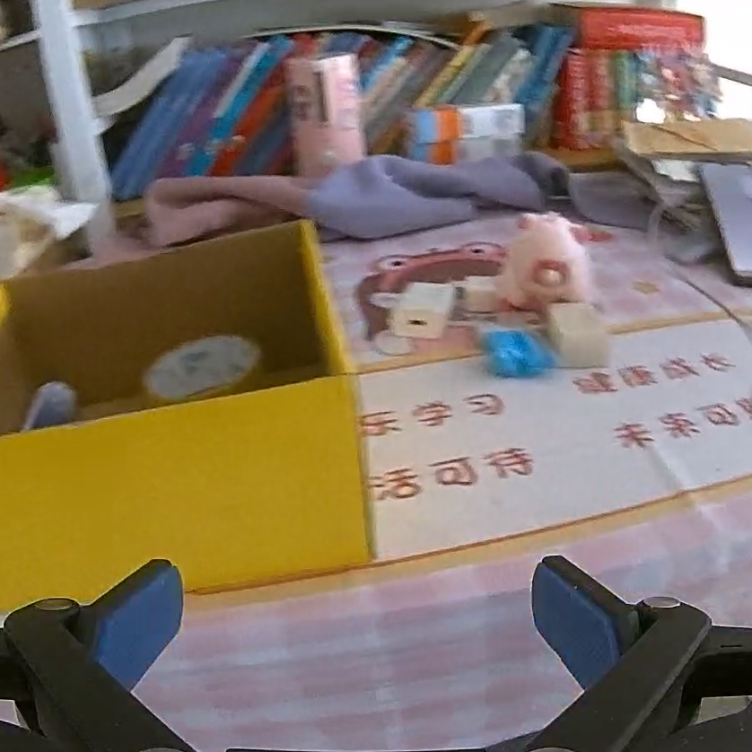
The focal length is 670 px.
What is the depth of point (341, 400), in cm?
28.5
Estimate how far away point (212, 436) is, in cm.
28.2
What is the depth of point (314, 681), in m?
0.326
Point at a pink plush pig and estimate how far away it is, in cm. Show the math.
Location: (544, 266)
Opposite edges: (504, 261), (588, 261)
Apparent size = 588 − 504 = 84 px
Real size ≈ 6.5 cm
Distance from the camera = focal length × real size / apparent size = 670 × 6.5 / 84 = 51.8 cm
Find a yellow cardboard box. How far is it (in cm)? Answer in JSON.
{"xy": [245, 490], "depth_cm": 30.4}
